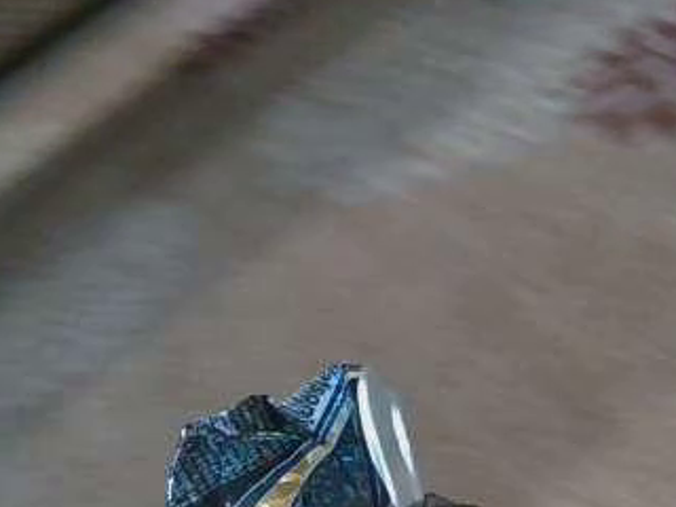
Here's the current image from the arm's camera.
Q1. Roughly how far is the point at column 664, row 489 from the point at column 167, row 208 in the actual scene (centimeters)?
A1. The distance is about 67.9cm.

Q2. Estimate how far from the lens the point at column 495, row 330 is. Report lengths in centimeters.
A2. Estimated at 57.3cm.

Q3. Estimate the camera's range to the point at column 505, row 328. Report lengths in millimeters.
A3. Close to 569mm.

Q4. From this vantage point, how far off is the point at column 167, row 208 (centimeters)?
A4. Depth: 96.7cm.

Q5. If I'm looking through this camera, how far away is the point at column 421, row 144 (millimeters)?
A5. 809mm from the camera.

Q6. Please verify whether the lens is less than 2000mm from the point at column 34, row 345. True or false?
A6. true

